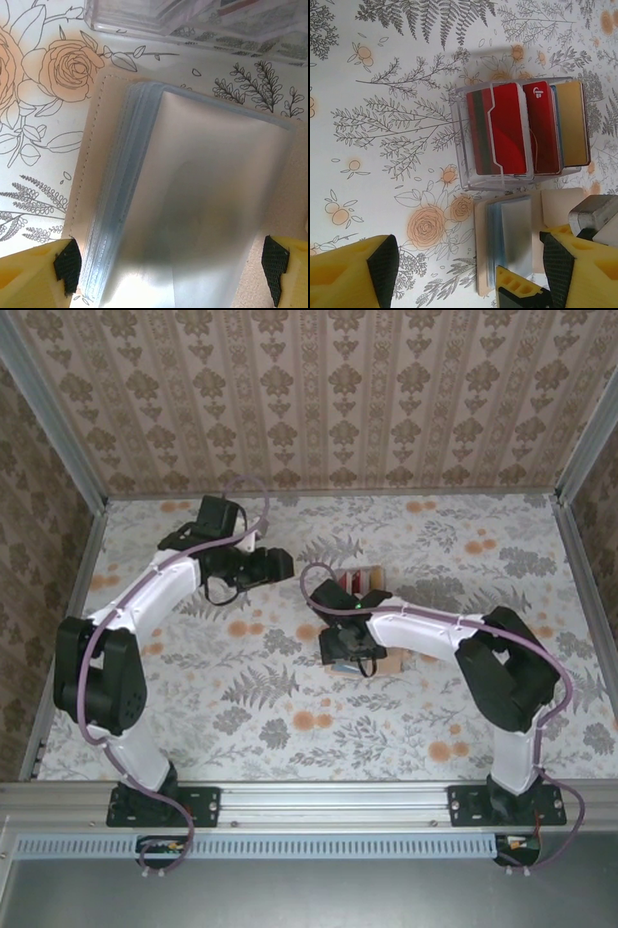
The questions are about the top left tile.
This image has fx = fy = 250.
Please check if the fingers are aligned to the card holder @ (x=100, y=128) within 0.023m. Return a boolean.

False

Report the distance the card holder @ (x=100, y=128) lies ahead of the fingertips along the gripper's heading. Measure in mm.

35mm.

